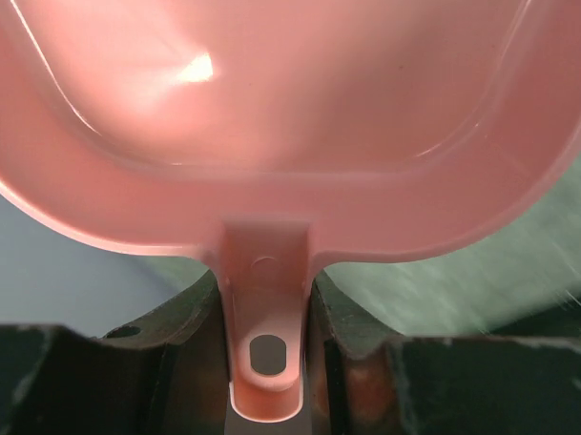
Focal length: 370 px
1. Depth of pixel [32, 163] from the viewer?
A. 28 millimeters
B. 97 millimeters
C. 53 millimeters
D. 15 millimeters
B
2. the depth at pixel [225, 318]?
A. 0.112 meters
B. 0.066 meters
A
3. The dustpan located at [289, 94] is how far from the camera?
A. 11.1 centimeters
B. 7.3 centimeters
A
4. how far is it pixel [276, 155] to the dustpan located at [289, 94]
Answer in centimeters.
1.9 centimeters
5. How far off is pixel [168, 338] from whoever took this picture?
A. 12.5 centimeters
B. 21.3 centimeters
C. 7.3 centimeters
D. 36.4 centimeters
C
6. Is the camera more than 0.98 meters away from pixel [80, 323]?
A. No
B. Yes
A
